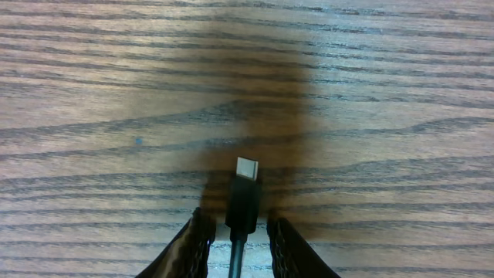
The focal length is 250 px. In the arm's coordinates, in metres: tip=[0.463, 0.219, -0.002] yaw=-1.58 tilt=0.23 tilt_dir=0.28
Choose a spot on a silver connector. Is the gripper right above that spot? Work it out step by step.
Silver connector: at (245, 164)
Spot straight below the gripper: (244, 230)
Gap right in the picture ≈ 0.000 m
Gap up in the picture ≈ 0.026 m
Picture right, in the arm's axes = (cos(yaw), sin(yaw)) = (cos(-1.58), sin(-1.58)) = (-0.009, -1.000)
Picture up, in the arm's axes = (-sin(yaw), cos(yaw)) = (1.000, -0.009)
Move = gap right * picture right + gap up * picture up = 0.000 * (-0.009, -1.000) + 0.026 * (1.000, -0.009) = (0.026, 0.000) m
Goal = tip + move = (0.463, 0.219) + (0.026, 0.000) = (0.489, 0.219) m
Length of the move = sqrt(0.026^2 + 0.000^2) = 0.026 m
Lined up (within 0.02 m)? 0.026 >= 0.02, so no
